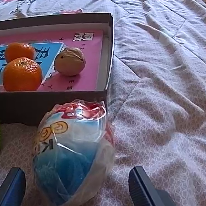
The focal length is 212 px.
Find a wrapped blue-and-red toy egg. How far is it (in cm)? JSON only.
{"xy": [72, 154], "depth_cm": 10.0}
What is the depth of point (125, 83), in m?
0.214
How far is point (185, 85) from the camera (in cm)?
20.4
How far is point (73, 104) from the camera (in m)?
0.128
